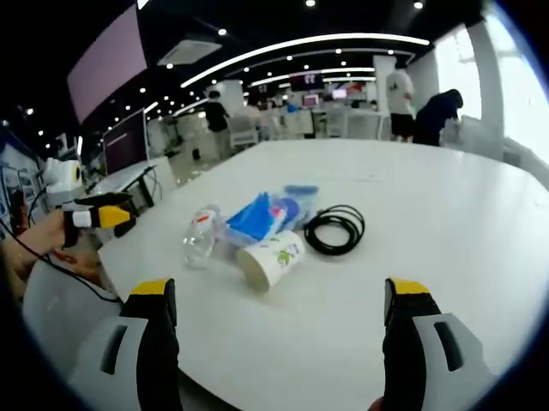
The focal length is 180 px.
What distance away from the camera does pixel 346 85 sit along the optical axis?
4268mm

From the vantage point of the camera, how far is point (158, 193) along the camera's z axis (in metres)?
1.614

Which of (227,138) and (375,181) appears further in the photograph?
(227,138)

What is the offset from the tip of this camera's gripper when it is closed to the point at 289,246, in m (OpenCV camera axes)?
(0.004, 0.004, 0.115)

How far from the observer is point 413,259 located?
0.222m

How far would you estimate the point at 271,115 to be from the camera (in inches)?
124.80

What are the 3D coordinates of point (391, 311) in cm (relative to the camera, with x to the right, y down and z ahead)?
(5.7, 5.5, 6.6)

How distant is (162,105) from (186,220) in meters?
5.699

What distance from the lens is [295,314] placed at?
0.641 feet

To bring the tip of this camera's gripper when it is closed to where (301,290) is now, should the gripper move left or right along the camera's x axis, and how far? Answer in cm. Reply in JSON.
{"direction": "right", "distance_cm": 2.1}

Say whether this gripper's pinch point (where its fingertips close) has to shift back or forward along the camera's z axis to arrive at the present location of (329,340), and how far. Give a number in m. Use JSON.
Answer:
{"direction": "forward", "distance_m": 0.028}

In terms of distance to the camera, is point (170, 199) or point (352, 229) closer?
point (352, 229)

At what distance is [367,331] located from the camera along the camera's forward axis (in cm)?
15.2

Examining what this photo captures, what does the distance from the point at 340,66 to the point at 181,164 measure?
18.479 ft

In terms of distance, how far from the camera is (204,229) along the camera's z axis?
313 millimetres

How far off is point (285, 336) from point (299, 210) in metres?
0.260

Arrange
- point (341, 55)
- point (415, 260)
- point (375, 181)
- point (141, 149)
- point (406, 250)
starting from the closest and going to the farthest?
1. point (415, 260)
2. point (406, 250)
3. point (375, 181)
4. point (141, 149)
5. point (341, 55)

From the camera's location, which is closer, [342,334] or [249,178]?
[342,334]

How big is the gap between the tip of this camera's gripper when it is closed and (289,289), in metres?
0.123

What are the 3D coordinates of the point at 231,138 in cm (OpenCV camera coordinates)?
(-79.3, -108.9, 289.3)

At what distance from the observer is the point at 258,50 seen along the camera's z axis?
310.4 cm

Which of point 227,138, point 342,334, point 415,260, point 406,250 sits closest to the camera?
point 342,334

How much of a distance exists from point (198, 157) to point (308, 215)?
4871mm

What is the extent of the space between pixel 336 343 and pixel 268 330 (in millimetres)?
84

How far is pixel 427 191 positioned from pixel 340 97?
5.243 metres

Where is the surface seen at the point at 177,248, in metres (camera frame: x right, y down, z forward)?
(-0.215, 0.101, 0.342)

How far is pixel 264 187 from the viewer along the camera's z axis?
539 millimetres
